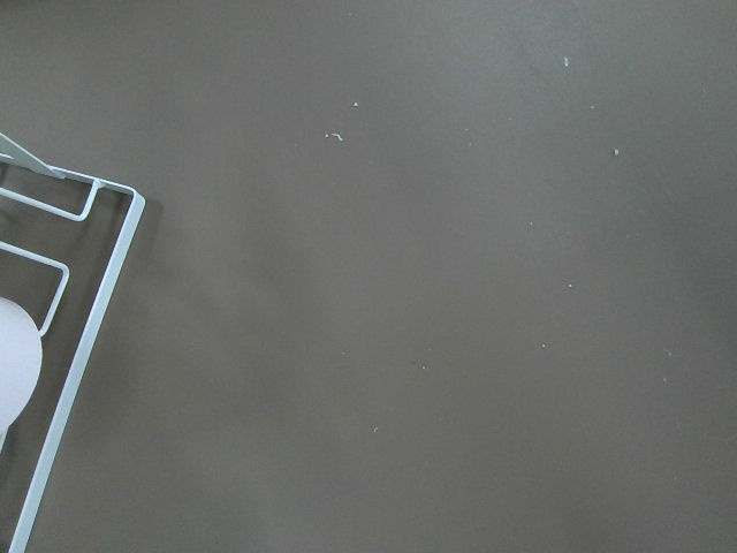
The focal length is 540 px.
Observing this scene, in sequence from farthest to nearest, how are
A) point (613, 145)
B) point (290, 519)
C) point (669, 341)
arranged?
point (613, 145) > point (669, 341) > point (290, 519)

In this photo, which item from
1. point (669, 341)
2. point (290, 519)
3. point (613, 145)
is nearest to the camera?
point (290, 519)

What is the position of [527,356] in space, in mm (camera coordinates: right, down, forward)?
(97, 47, 327)

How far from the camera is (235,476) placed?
309 millimetres

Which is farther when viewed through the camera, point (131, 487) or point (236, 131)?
point (236, 131)

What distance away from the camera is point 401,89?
0.360 m

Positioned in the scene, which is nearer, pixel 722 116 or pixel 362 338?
pixel 362 338

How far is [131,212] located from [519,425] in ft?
0.877

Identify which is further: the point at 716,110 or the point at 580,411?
the point at 716,110

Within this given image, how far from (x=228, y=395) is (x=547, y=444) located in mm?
191

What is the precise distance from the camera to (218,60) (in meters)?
0.360

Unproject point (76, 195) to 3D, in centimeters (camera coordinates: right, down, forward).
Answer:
(-18.4, -5.3, 33.7)

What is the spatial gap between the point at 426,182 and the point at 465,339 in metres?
0.104

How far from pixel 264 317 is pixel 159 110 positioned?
15.5cm

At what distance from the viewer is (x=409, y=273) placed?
1.099 feet

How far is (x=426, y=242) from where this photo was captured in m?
0.339

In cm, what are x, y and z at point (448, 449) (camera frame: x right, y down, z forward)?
(4.7, 10.0, 31.5)

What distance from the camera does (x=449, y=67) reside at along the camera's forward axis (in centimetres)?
36.4

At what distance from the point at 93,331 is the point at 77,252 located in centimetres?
5.1

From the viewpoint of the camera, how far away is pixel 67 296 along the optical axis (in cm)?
32.5

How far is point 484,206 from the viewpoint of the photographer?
1.132 feet

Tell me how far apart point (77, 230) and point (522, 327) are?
0.926 feet

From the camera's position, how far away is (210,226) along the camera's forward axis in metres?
0.337
